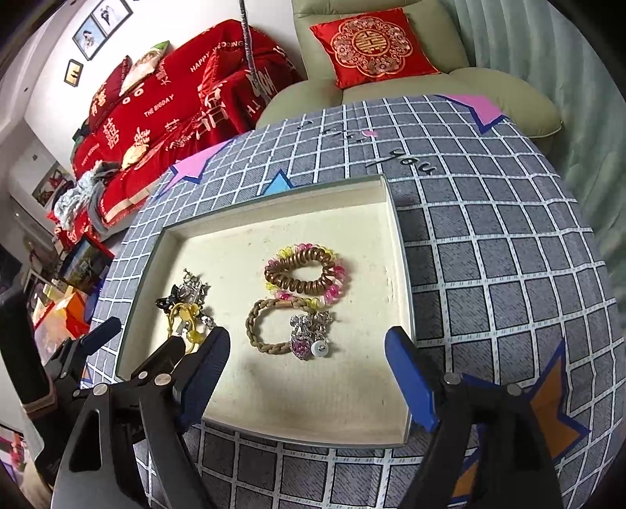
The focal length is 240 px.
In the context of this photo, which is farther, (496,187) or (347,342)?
(496,187)

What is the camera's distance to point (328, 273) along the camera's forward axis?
18.7 cm

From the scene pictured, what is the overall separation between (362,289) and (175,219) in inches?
12.81

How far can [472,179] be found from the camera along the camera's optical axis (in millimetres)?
206

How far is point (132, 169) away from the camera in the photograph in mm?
1136

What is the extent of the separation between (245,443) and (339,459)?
7.6 centimetres

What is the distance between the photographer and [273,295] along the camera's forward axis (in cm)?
20.6

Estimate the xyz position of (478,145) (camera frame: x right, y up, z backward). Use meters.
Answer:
(0.228, 0.163, -0.228)

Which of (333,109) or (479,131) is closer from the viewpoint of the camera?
(479,131)

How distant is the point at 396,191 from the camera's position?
9.03 inches

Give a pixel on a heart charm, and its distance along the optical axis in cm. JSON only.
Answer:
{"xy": [301, 346], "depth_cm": 17.2}

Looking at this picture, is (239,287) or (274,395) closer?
(274,395)

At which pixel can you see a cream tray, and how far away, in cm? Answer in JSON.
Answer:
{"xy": [403, 274], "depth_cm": 15.3}

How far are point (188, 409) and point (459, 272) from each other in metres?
0.20

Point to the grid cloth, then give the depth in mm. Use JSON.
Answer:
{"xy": [489, 255], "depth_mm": 162}

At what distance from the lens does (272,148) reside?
361mm

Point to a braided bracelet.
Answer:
[270, 325]

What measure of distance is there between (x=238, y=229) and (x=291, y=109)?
51.6 centimetres

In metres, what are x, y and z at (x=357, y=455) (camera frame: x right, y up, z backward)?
(0.035, -0.129, -0.126)

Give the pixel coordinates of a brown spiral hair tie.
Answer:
(305, 270)

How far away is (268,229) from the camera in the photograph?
257 mm

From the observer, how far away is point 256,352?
0.619ft
